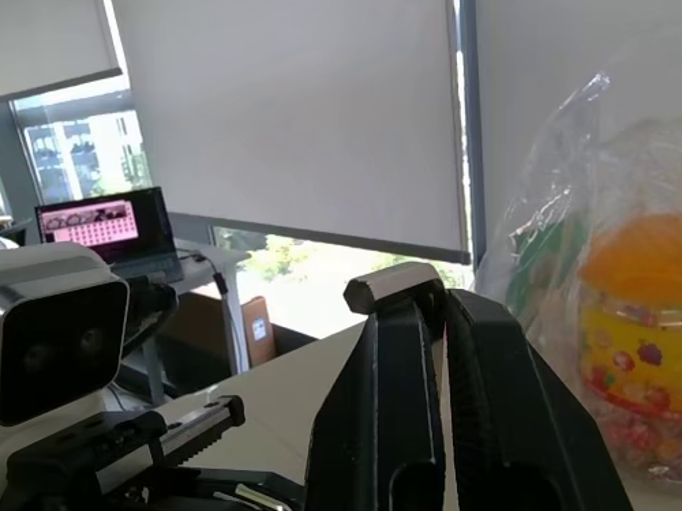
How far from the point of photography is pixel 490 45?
0.797 meters

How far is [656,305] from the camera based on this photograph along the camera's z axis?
370 mm

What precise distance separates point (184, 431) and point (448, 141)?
80.2 cm

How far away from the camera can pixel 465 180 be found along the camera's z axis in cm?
90.0

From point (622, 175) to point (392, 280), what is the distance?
40.3 cm

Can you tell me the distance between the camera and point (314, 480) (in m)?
0.062

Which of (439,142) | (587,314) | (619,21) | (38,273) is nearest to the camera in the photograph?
(38,273)

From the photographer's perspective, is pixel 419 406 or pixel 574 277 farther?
pixel 574 277

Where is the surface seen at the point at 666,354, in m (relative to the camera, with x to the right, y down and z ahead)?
(0.232, 0.071, 0.373)

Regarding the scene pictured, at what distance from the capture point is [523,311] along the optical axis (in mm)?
515

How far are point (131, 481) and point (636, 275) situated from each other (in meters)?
0.360

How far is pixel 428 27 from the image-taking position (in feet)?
2.859

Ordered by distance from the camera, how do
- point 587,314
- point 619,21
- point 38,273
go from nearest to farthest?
1. point 38,273
2. point 587,314
3. point 619,21

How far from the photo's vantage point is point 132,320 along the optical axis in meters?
0.178

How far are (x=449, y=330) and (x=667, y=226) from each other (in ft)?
1.214

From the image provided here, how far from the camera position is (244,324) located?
1.361 meters

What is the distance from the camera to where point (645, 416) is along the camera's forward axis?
0.398 metres

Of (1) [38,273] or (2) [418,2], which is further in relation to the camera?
(2) [418,2]

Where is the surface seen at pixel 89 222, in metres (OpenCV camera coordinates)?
(-0.580, -0.074, 1.259)

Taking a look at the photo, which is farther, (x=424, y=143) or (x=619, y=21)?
(x=424, y=143)

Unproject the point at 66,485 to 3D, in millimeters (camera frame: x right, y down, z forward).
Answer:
(-72, 60, 139)

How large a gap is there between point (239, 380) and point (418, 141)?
522 millimetres
